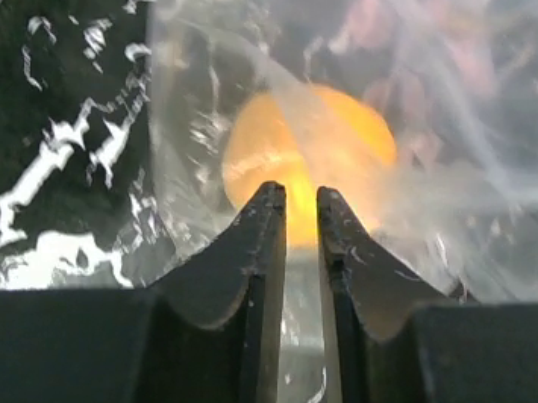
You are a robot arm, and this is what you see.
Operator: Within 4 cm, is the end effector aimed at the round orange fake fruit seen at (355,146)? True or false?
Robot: false
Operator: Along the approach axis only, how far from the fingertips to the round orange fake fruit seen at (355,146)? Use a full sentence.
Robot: The forward distance from the fingertips along the gripper's axis to the round orange fake fruit seen at (355,146) is 7.7 cm.
